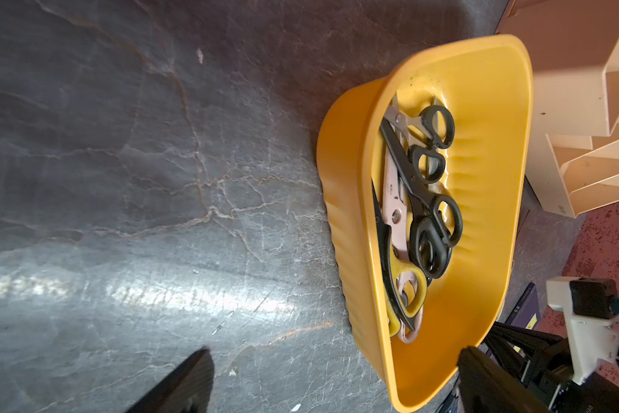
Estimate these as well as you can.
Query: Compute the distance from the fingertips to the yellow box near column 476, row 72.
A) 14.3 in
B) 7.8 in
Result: B)
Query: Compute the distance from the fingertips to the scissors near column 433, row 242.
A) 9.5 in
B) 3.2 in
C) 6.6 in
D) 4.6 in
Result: C)
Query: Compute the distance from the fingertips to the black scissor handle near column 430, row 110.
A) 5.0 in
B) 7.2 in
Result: B)
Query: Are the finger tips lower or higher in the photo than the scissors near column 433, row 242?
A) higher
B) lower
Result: B)
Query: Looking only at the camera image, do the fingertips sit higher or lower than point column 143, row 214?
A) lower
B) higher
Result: A)
